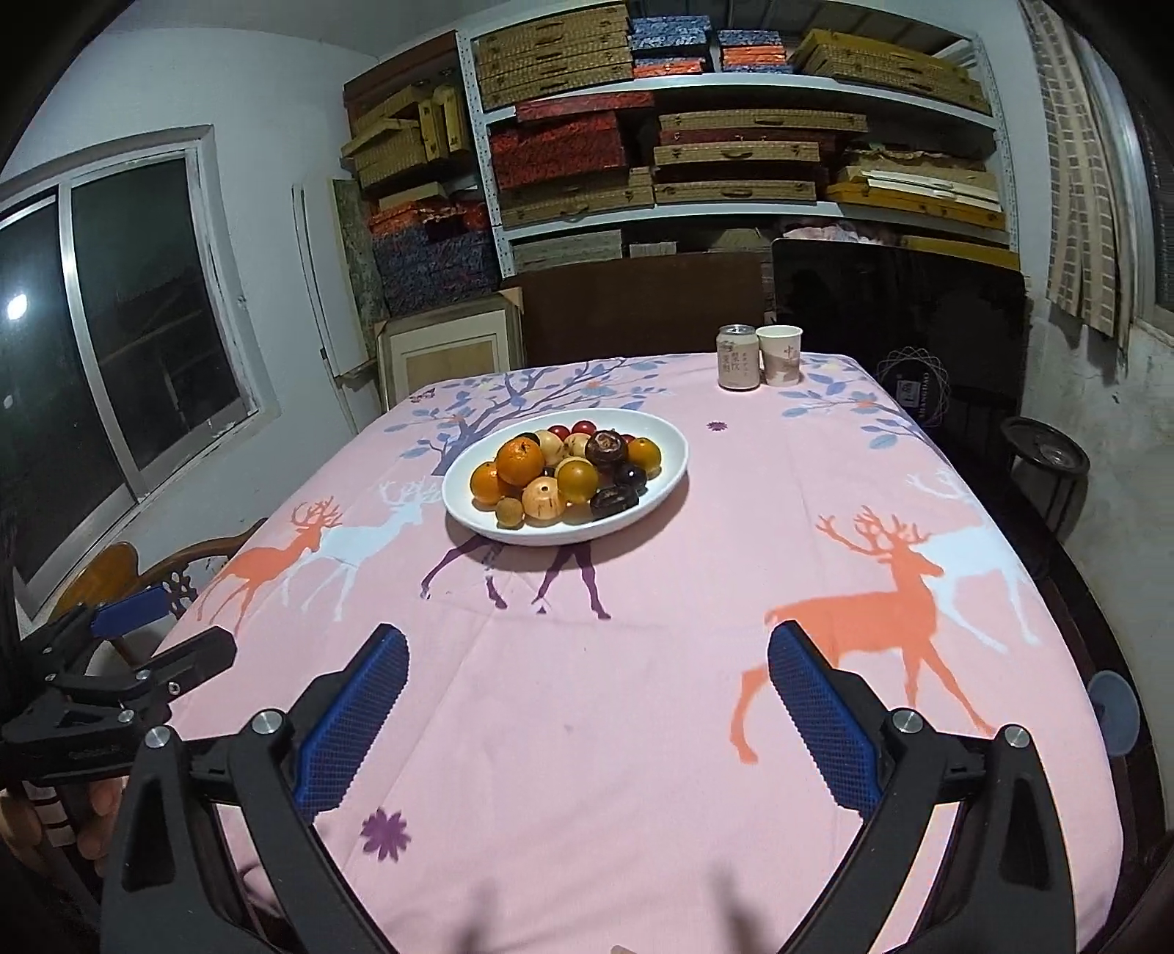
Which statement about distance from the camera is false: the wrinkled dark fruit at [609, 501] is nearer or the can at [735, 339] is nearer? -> the can is nearer
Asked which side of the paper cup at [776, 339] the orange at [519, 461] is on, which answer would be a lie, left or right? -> right
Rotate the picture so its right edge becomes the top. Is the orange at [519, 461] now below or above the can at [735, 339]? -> below
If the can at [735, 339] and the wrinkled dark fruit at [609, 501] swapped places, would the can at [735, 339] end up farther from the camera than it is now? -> no
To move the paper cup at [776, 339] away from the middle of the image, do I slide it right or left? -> right
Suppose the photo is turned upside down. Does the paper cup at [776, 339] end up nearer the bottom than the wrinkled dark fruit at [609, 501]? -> yes
